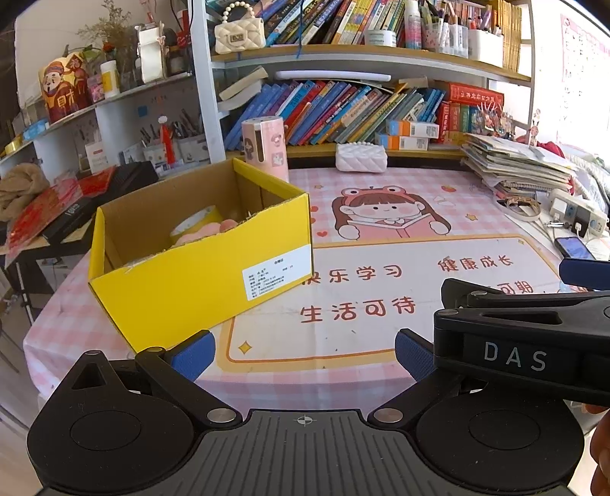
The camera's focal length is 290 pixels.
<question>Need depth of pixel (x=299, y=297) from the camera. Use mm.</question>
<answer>Somewhere near 334 mm.</answer>
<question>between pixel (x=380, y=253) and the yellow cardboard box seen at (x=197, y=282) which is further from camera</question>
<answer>The farther one is pixel (x=380, y=253).</answer>
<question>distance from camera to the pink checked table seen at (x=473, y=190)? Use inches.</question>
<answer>Maybe 22.6 in.</answer>
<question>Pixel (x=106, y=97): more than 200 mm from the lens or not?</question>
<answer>Yes</answer>
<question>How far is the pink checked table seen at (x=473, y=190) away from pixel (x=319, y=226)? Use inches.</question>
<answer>Best guess: 16.0 in.</answer>
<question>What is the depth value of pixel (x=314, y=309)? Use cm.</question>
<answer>I'd say 31.7 cm.</answer>
